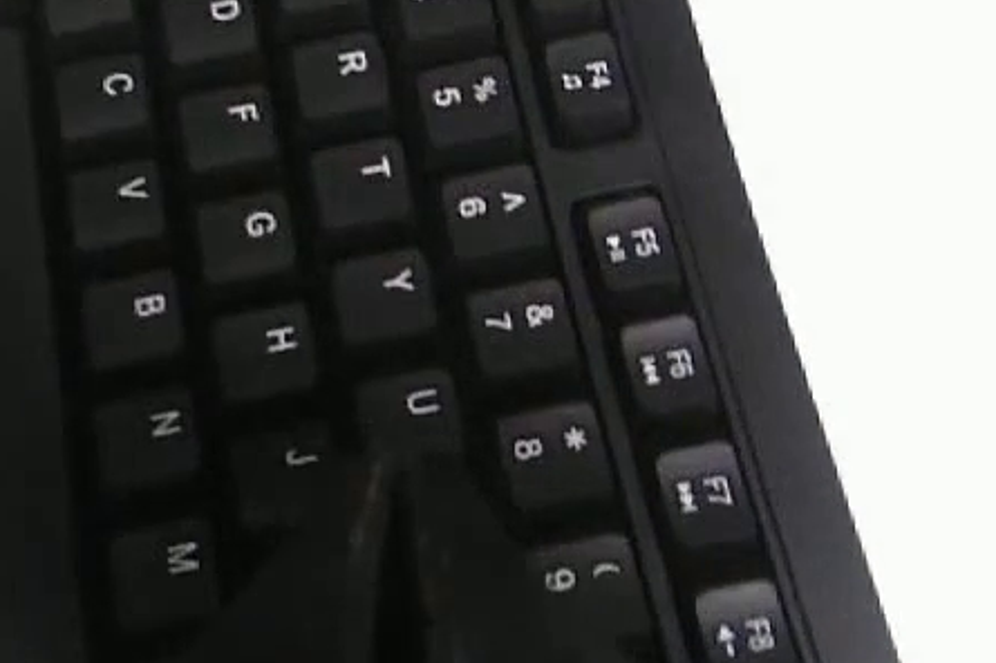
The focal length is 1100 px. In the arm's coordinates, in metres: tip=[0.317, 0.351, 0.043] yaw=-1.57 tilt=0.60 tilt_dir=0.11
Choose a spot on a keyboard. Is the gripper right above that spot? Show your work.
Keyboard: pixel (280, 137)
Spot straight below the gripper: (404, 582)
Gap right in the picture ≈ -0.021 m
Gap up in the picture ≈ 0.068 m
Picture right, in the arm's axes = (cos(yaw), sin(yaw)) = (cos(-1.57), sin(-1.57)) = (0.001, -1.000)
Picture up, in the arm's axes = (-sin(yaw), cos(yaw)) = (1.000, 0.001)
Move = gap right × picture right + gap up × picture up = -0.021 × (0.001, -1.000) + 0.068 × (1.000, 0.001) = (0.068, 0.021) m
Goal = tip + move = (0.317, 0.351) + (0.068, 0.021) = (0.385, 0.372) m
Distance to move = √(0.068² + 0.021²) = 0.071 m
Lined up (within 0.02 m)? 0.071 ≥ 0.02, so no
